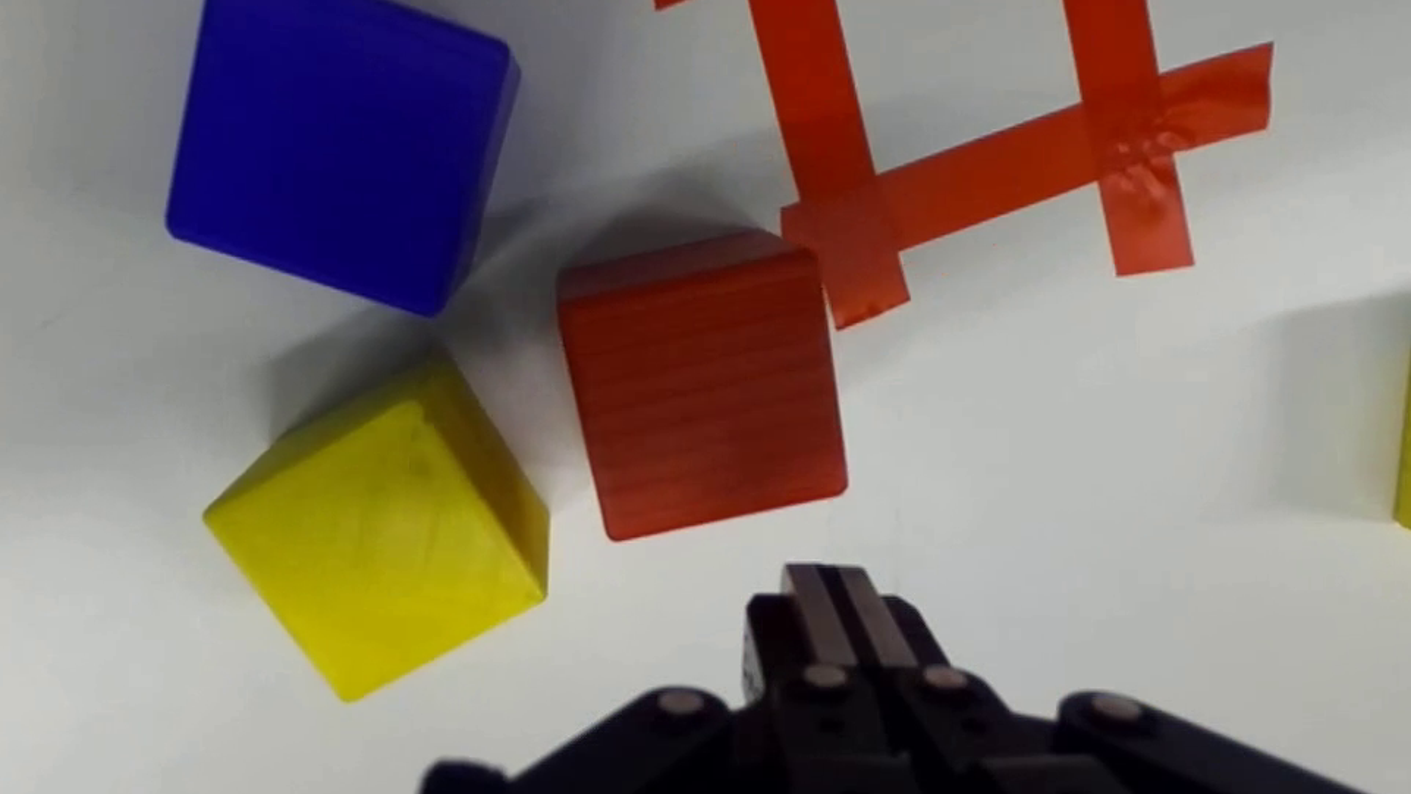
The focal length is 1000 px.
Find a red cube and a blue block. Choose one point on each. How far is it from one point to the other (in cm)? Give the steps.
Red cube: at (694, 322), depth ≈ 18.5 cm
Blue block: at (348, 90), depth ≈ 16.9 cm
Offset across the image ≈ 7.0 cm
Depth offset = 18.5 - 16.9 = 1.6 cm
Total distance = √(offset across the image² + depth offset²) = √(7.0² + 1.6²) = 7.2 cm
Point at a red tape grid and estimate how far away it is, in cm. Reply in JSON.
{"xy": [1150, 116], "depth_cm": 22.8}
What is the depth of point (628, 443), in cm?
19.3
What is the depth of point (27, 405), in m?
0.233
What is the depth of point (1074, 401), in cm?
24.8
